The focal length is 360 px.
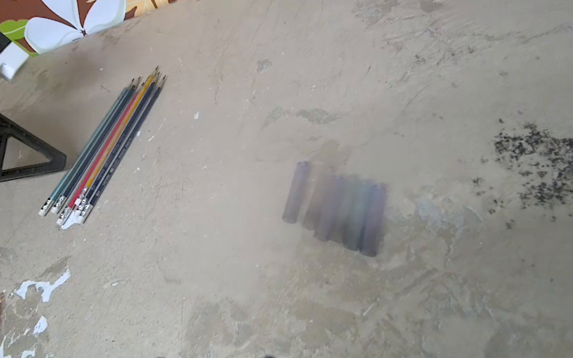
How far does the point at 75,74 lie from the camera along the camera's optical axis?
0.48m

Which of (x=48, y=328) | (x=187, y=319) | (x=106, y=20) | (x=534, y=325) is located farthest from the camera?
(x=106, y=20)

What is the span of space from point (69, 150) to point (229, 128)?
0.21 m

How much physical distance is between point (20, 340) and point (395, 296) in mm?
307

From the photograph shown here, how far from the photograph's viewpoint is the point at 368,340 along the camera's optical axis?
0.748 ft

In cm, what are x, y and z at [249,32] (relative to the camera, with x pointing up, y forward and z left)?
(15.6, 41.0, 4.6)

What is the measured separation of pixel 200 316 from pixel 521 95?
267 millimetres

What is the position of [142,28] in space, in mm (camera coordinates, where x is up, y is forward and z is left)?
(206, 489, 210)

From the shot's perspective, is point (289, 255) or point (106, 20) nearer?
point (289, 255)

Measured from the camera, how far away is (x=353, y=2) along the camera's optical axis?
1.273 ft

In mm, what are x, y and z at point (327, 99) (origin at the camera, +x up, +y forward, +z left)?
(66, 330, -32)

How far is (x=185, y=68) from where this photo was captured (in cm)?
41.1

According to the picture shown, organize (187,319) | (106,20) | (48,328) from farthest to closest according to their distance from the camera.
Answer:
(106,20) > (48,328) > (187,319)

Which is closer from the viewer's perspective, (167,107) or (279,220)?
(279,220)

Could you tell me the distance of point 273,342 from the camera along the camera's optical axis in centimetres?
23.7

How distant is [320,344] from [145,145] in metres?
0.25

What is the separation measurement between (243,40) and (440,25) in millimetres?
191

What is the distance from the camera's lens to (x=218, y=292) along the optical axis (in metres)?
0.26

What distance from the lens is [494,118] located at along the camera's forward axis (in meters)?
0.28

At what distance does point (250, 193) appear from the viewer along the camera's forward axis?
11.76 inches

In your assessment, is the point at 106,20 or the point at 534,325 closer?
the point at 534,325

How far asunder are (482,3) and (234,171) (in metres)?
0.25

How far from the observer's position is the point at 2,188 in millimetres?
389
